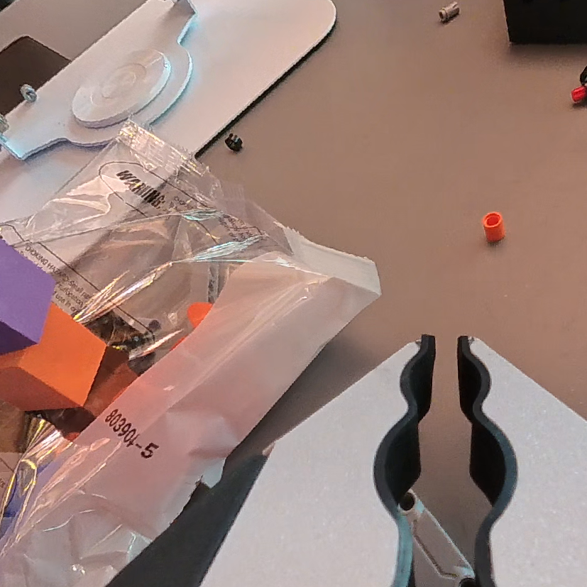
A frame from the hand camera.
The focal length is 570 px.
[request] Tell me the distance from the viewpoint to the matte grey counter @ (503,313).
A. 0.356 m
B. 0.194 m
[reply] B
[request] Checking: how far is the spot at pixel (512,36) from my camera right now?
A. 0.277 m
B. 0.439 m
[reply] A
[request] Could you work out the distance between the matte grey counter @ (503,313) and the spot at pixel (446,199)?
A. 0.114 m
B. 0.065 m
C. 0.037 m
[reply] B
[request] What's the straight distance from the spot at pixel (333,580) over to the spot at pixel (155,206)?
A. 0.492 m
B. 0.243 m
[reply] B
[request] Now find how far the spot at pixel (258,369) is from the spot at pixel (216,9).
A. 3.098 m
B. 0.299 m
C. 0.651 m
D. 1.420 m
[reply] B
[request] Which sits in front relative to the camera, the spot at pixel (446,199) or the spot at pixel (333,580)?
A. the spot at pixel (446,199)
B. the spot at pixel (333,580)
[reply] B
